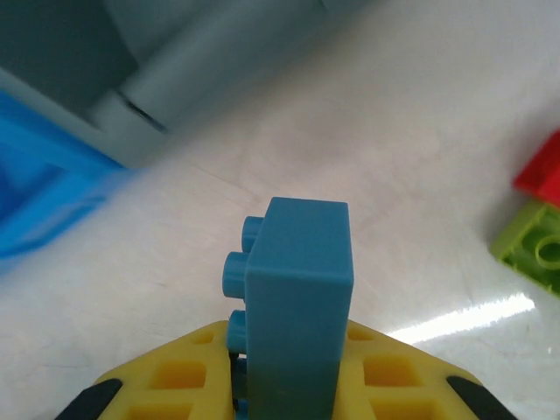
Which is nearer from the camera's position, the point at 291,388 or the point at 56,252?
the point at 291,388

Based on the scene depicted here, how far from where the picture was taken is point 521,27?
15.3cm

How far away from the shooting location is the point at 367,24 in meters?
0.172

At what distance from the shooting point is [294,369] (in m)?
0.067

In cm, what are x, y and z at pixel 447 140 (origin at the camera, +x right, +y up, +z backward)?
(8.6, 3.5, -17.0)

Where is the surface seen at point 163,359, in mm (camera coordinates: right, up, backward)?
(-23, -30, -69)

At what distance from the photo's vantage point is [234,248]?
0.718 ft

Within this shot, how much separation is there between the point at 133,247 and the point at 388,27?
210 mm

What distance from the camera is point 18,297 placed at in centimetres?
29.4

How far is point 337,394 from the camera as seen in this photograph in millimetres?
57

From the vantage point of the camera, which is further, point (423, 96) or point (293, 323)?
point (423, 96)

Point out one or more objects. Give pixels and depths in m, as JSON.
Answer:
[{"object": "blue brick", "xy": [299, 290], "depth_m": 0.058}]

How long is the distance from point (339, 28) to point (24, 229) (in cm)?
20.9

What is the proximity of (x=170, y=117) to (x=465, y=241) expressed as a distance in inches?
6.23

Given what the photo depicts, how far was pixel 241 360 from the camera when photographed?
72 mm

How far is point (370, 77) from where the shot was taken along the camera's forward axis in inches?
6.94

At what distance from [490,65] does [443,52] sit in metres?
0.022
